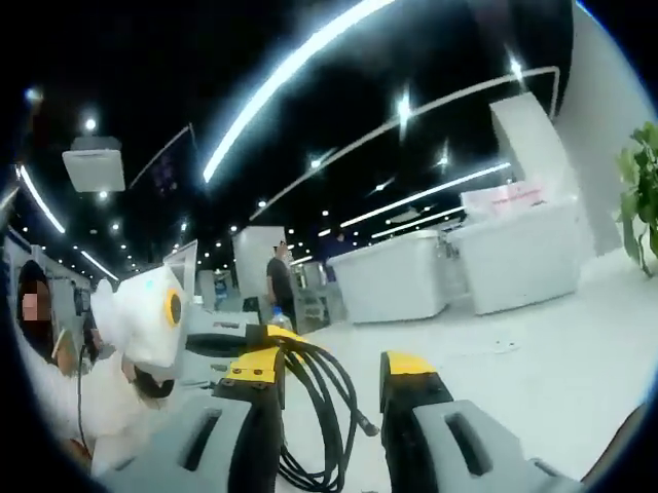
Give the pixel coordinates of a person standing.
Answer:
(280,289)

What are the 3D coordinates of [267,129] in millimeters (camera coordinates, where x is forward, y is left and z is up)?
(2597, 993, 1639)

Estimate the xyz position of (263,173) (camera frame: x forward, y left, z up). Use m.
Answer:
(3.512, 1.327, 1.311)

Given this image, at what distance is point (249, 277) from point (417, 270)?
4.573 metres

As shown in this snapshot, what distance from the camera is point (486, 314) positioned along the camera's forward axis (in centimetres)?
47.9

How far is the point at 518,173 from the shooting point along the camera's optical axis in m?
1.985

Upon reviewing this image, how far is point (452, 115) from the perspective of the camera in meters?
2.517

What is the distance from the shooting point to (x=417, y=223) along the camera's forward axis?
4832mm

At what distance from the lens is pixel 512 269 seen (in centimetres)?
41.9

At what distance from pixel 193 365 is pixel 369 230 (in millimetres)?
4943

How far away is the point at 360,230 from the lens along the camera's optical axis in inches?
197.11

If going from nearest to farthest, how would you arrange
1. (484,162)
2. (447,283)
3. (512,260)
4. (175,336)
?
(175,336) → (512,260) → (447,283) → (484,162)

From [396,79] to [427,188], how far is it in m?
2.770

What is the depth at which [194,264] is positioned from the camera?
0.709m

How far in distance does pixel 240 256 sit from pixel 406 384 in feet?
16.747

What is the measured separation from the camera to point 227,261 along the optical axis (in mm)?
4969

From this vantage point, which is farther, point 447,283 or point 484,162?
point 484,162

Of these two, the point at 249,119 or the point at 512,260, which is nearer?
the point at 512,260
